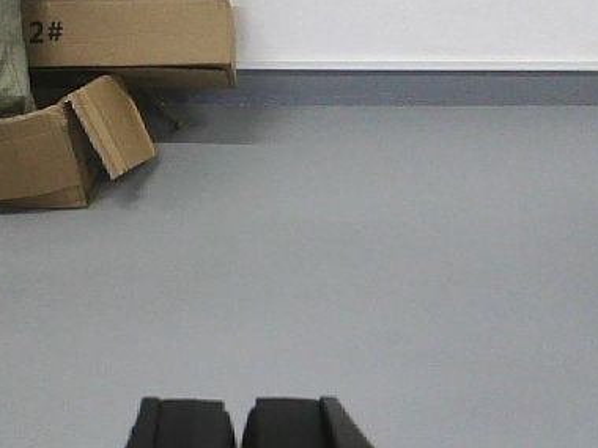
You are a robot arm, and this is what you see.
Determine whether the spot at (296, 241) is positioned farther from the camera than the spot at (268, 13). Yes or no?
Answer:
No
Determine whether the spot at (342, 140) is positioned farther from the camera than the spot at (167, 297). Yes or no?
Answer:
Yes
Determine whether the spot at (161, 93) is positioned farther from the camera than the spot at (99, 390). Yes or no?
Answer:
Yes
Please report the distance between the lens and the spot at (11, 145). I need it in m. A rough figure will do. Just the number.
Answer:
1.7
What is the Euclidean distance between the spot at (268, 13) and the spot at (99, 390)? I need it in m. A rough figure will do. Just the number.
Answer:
1.2
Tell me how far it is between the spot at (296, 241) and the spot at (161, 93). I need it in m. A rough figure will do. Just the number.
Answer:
0.7
